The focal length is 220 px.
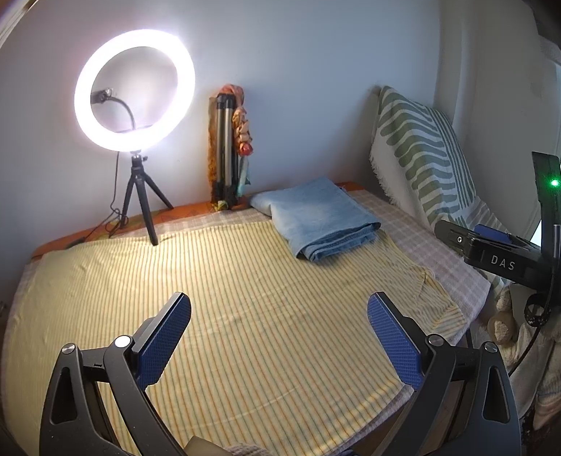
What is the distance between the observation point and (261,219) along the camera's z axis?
54.8 centimetres

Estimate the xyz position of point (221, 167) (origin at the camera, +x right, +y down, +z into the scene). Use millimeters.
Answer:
(-148, -152, 532)

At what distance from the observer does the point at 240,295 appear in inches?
13.85

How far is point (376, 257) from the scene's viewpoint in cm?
45.7

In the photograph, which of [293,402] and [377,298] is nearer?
[377,298]

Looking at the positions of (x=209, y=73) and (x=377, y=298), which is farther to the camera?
(x=209, y=73)

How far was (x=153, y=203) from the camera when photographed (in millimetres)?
535

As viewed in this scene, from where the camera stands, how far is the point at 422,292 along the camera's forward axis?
1.219 ft

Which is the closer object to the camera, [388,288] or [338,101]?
[388,288]

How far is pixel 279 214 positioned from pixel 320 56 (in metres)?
0.49

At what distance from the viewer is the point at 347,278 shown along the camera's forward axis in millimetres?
400

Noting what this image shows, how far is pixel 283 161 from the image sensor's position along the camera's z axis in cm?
66.9

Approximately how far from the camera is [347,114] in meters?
0.67

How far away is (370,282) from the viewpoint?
0.39 meters

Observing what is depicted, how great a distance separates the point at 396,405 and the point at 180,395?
0.935 feet

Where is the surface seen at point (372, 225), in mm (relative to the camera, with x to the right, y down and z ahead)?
(221, -7, 503)

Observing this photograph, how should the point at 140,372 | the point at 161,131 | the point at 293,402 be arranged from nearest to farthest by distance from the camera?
the point at 140,372 → the point at 293,402 → the point at 161,131

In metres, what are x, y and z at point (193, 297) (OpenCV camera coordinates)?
(-0.142, 0.114, 0.335)

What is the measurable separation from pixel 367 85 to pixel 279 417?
901 millimetres

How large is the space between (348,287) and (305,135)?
0.48m

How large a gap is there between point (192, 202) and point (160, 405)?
20.14 inches

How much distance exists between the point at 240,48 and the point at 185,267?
51.9 cm

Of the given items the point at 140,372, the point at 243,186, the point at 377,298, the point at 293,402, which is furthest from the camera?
the point at 243,186
